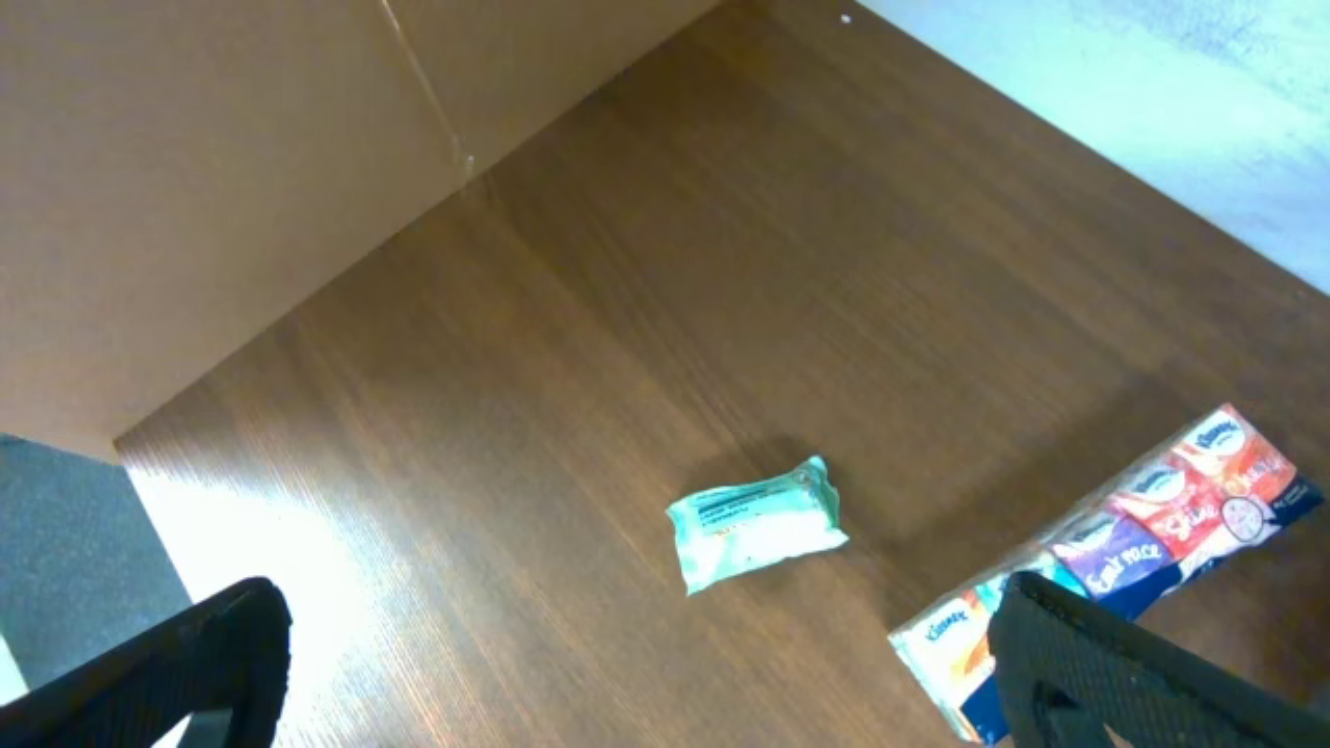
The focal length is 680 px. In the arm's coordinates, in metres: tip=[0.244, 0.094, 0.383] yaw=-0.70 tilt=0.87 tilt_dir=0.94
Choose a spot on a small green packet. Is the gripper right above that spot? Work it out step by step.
Small green packet: at (751, 526)
Going straight down, the gripper lands at: (714, 660)
Error right in the image ≈ 0.027 m
Error up in the image ≈ 0.081 m
Image right, in the arm's axes = (cos(yaw), sin(yaw)) = (cos(-0.70), sin(-0.70)) = (0.765, -0.644)
Image up, in the arm's axes = (-sin(yaw), cos(yaw)) = (0.644, 0.765)
Move = error right · image right + error up · image up = 0.027 · (0.765, -0.644) + 0.081 · (0.644, 0.765) = (0.073, 0.045) m
New position = tip + move = (0.244, 0.094) + (0.073, 0.045) = (0.317, 0.139) m
Length of the move = √(0.073² + 0.045²) = 0.086 m
Lined up (within 0.02 m)? 0.086 ≥ 0.02, so no
